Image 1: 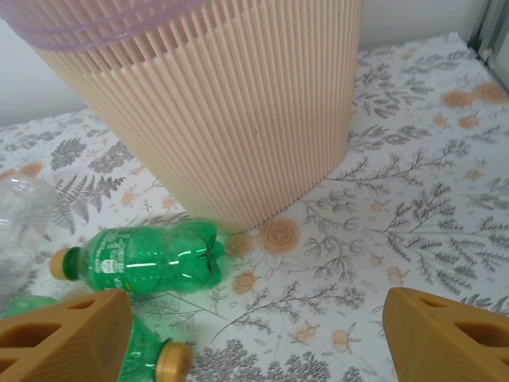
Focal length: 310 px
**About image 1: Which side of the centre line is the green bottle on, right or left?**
left

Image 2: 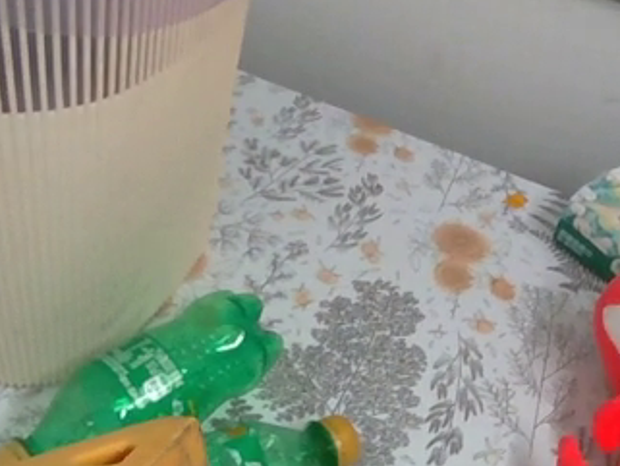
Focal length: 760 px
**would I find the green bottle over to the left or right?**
left

